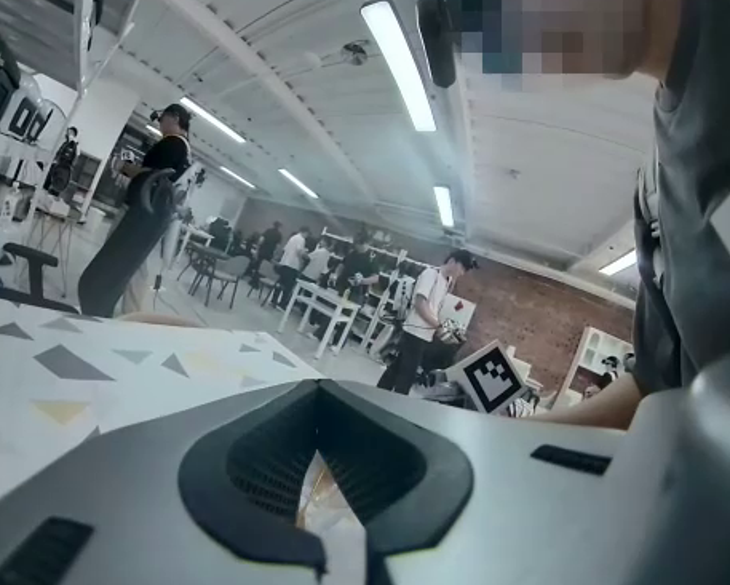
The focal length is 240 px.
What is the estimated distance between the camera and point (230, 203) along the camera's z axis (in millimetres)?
4520

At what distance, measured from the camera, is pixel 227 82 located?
2103 mm

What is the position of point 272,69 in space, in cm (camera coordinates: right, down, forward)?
(-91.3, -245.5, 183.5)

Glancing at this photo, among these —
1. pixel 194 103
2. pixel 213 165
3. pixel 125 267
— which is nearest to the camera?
pixel 125 267

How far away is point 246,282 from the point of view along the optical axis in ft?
14.361

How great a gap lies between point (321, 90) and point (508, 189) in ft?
8.491

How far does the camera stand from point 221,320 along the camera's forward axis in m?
2.515

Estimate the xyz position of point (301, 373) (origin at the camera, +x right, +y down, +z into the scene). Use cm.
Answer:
(-16.6, 22.2, 62.8)

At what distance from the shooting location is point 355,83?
1.909 meters

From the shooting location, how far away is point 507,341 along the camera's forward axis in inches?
156.89

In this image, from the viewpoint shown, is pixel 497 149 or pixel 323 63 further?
pixel 497 149

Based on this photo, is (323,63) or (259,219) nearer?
(323,63)

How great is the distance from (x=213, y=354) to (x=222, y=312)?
107.42 inches

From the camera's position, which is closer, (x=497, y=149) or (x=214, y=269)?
(x=497, y=149)

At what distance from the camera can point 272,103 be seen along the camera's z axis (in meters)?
2.471

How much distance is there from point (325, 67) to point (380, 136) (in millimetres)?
1157

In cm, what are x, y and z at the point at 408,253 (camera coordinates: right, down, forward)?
(78.9, -69.3, 435.4)

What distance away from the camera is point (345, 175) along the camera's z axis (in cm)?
407.2

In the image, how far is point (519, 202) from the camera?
295.7 centimetres

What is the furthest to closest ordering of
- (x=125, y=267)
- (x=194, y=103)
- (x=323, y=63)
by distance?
(x=194, y=103)
(x=323, y=63)
(x=125, y=267)

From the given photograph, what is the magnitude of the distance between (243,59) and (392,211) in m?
3.467

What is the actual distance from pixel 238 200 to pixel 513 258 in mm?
5659

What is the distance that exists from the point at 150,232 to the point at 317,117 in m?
3.043
